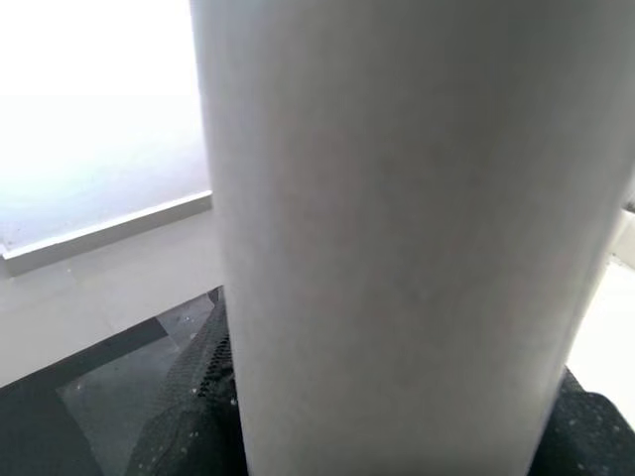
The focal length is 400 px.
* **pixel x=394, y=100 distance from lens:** 1.5 inches
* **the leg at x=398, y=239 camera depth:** 1.7 inches
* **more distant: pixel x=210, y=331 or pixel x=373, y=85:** pixel x=210, y=331
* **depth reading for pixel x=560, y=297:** 1.9 inches
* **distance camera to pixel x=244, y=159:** 1.8 inches
